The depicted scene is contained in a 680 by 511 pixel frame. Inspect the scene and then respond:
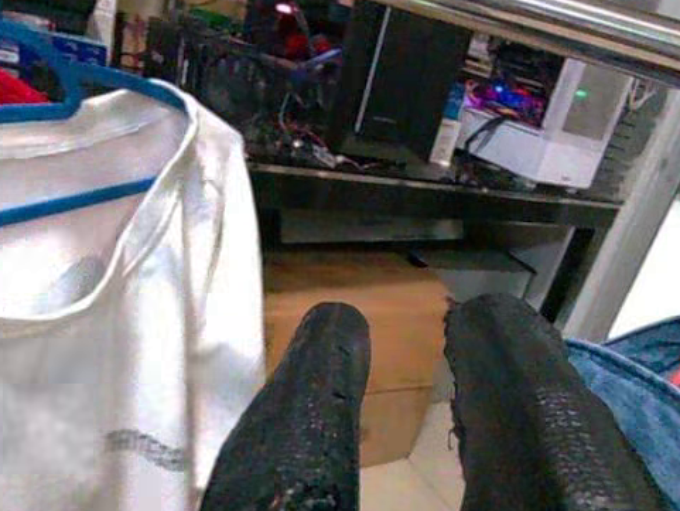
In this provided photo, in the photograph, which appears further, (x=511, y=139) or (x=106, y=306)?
(x=511, y=139)

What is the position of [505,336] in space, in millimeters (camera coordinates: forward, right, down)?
(80, 24, 11)

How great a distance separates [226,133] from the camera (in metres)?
0.387

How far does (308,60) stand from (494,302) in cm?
96.0

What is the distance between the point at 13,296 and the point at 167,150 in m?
0.117

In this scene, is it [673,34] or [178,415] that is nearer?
[673,34]

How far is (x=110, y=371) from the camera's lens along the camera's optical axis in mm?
336

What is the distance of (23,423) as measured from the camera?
30.2 cm

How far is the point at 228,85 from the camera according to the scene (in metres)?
0.974

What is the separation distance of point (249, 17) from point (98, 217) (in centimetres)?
88.9

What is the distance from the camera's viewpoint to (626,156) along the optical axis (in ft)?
4.031

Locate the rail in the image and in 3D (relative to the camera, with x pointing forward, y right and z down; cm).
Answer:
[549,10], at (20.2, 7.5, -8.7)

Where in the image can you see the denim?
(676, 426)

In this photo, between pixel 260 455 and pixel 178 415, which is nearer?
pixel 260 455

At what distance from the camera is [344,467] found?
6.3 cm

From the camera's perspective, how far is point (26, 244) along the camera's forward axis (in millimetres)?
301

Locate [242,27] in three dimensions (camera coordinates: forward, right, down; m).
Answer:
(1.130, -0.189, -0.444)

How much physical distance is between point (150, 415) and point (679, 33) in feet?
1.078

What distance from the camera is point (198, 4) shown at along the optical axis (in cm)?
116.3
